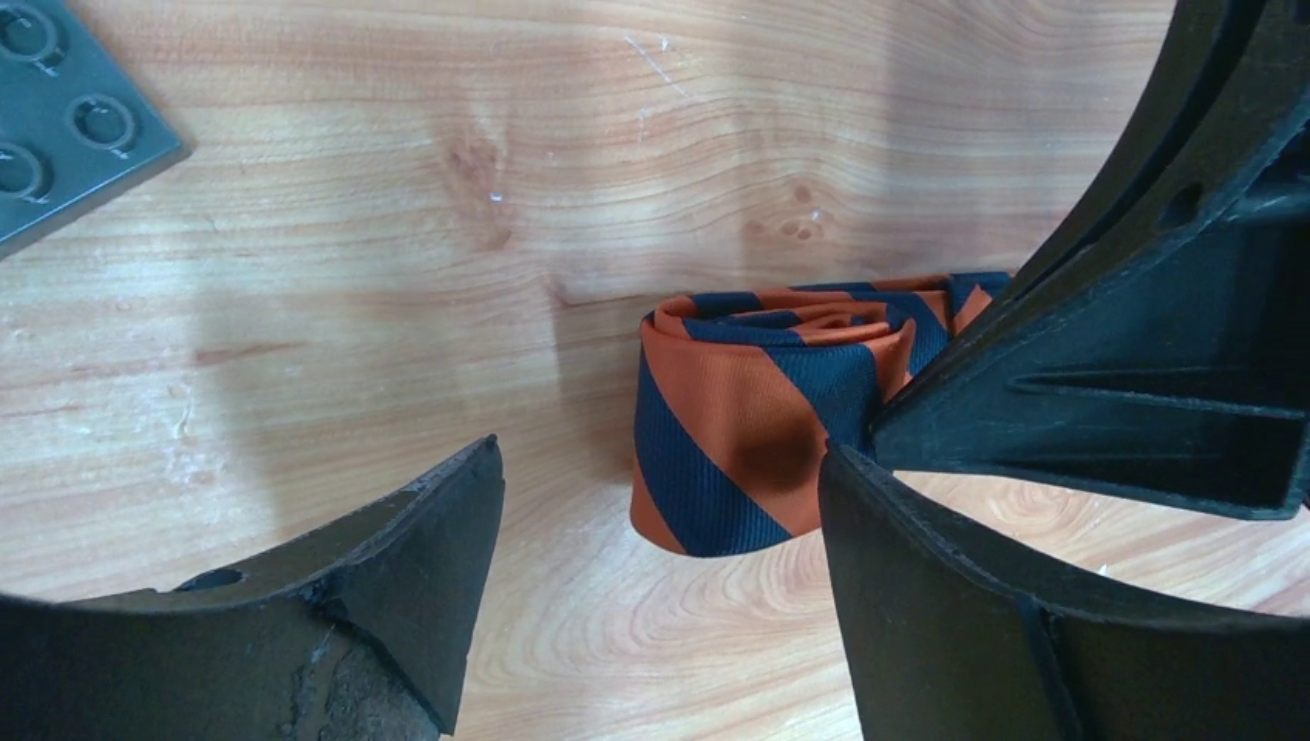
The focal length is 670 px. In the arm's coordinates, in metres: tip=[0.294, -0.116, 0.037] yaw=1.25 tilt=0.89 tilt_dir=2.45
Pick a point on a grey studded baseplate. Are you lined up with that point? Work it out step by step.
Grey studded baseplate: pixel (88, 142)
Spot straight below the gripper: (660, 454)
Offset right in the image: about -0.103 m
Offset up in the image: about 0.060 m
Image right, in the arm's axes = (cos(yaw), sin(yaw)) = (cos(1.25), sin(1.25)) = (0.315, 0.949)
Image up, in the arm's axes = (-sin(yaw), cos(yaw)) = (-0.949, 0.315)
Move = offset right * image right + offset up * image up = -0.103 * (0.315, 0.949) + 0.060 * (-0.949, 0.315) = (-0.089, -0.079) m
Target = tip + move = (0.294, -0.116) + (-0.089, -0.079) = (0.205, -0.195) m
Length of the move = sqrt((-0.089)^2 + (-0.079)^2) = 0.119 m
Lined up (within 0.02 m)? 0.119 >= 0.02, so no
